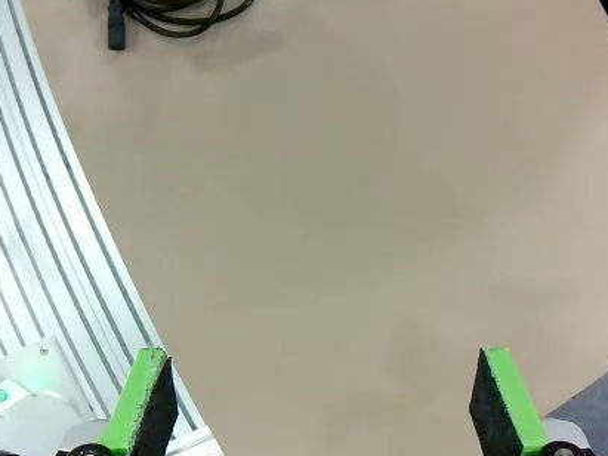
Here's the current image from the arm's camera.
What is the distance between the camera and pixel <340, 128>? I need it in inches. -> roughly 19.5 in
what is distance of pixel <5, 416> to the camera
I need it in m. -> roughly 0.507 m
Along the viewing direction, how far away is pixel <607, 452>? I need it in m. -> roughly 1.421 m
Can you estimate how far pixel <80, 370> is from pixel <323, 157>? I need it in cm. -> roughly 38.7 cm
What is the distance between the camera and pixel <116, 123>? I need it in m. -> roughly 0.473 m
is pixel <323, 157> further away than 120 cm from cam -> no
